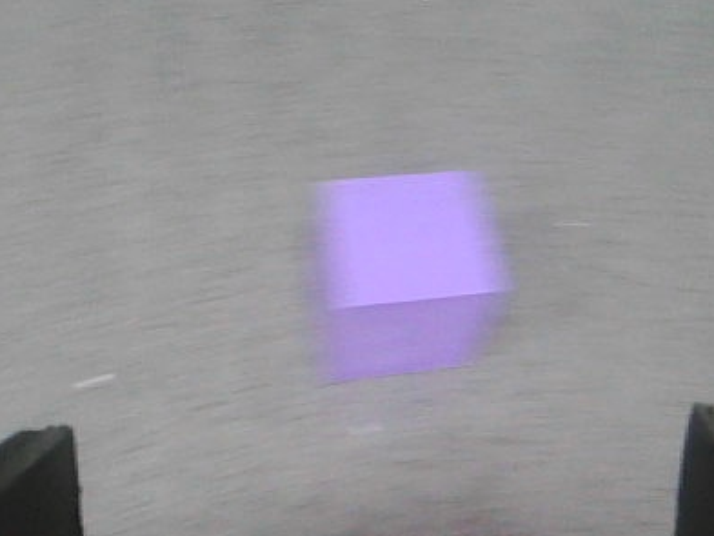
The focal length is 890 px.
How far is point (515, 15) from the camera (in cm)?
51.5
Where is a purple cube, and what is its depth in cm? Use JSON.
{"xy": [413, 275], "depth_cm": 33.3}
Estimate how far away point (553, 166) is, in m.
0.453
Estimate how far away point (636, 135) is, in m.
0.471
